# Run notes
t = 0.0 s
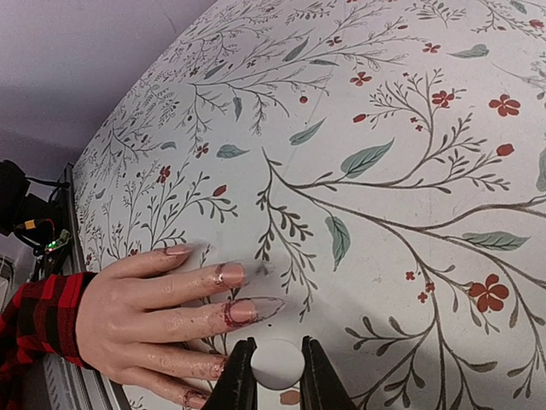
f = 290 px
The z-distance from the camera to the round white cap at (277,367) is 3 inches.
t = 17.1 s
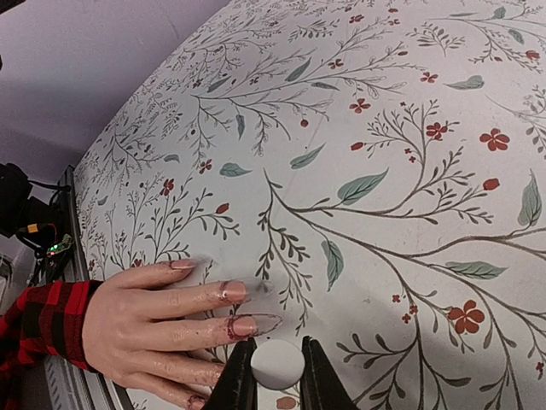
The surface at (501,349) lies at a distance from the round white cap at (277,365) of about 4 inches.
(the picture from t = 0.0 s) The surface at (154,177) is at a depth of 10 inches.
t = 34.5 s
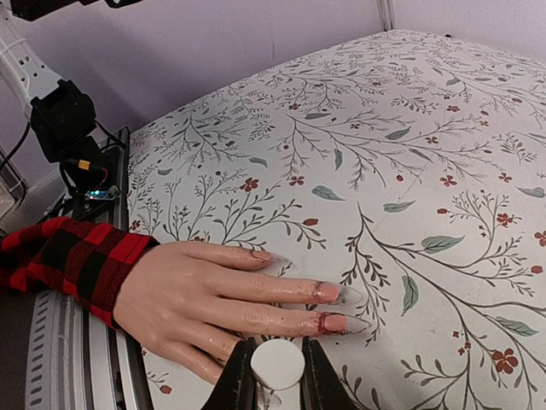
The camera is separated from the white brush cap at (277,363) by 3 inches.
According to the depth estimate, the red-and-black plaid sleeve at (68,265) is 7 inches from the camera.
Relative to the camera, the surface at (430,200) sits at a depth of 8 inches.
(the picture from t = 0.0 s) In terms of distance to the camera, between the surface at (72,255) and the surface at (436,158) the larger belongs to the surface at (72,255).
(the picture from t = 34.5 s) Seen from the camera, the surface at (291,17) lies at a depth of 23 inches.
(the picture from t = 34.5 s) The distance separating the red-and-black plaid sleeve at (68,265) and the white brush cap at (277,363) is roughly 8 inches.
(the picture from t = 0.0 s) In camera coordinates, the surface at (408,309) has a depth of 4 inches.
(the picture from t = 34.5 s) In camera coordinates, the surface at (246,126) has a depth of 15 inches.
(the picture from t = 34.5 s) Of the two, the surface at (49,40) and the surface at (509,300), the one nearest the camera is the surface at (509,300).
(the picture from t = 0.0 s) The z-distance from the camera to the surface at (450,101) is 5 inches.
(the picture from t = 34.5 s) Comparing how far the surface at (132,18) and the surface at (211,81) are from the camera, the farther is the surface at (211,81).
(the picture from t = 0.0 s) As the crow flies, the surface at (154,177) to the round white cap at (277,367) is 9 inches.
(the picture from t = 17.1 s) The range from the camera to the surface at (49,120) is 18 inches.
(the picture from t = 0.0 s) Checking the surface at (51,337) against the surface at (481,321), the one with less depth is the surface at (481,321).
